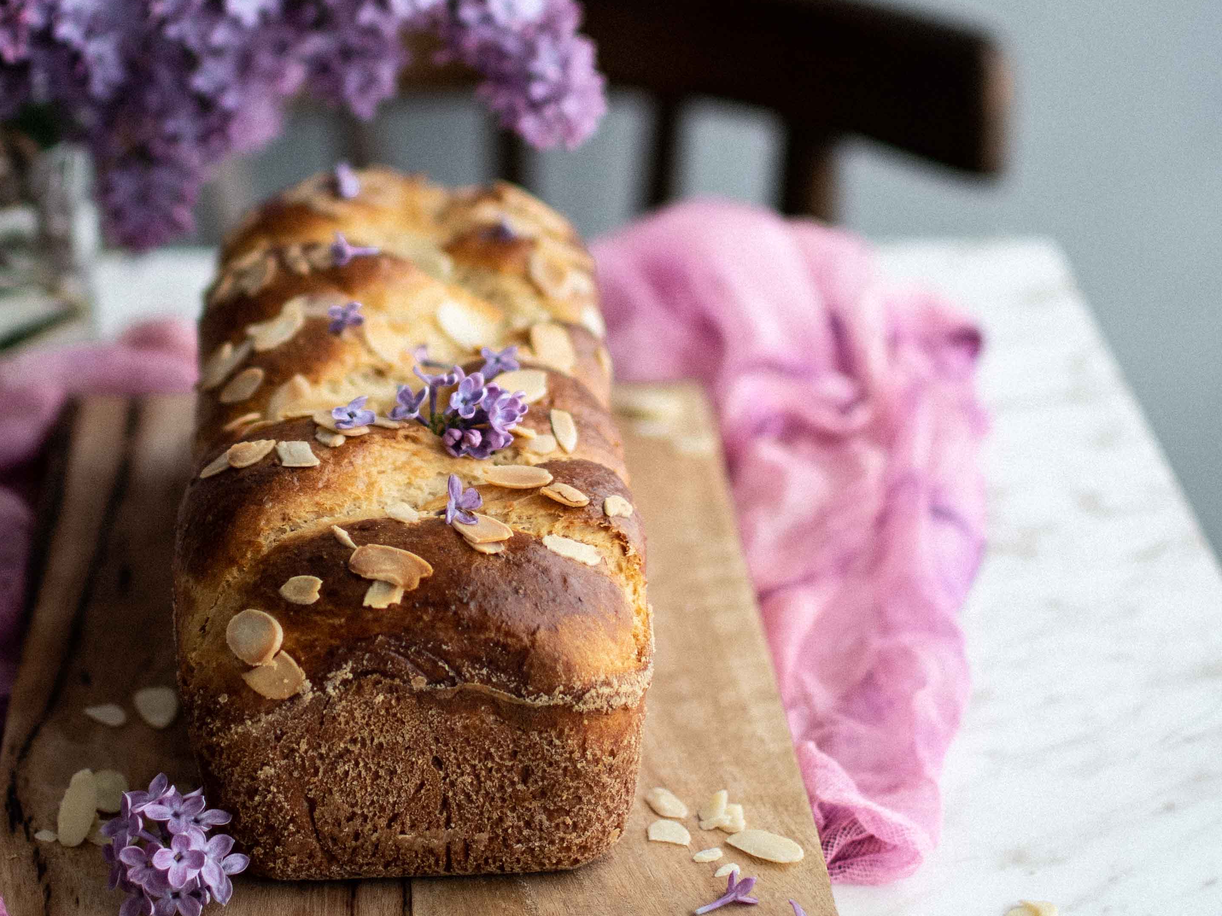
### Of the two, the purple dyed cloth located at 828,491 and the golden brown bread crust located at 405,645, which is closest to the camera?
the golden brown bread crust

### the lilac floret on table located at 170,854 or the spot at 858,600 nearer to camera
the lilac floret on table located at 170,854

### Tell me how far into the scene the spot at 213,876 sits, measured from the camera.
675 mm

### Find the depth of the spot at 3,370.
900 mm

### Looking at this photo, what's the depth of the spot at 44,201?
891 mm

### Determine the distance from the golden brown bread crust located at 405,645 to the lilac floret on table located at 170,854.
78 mm

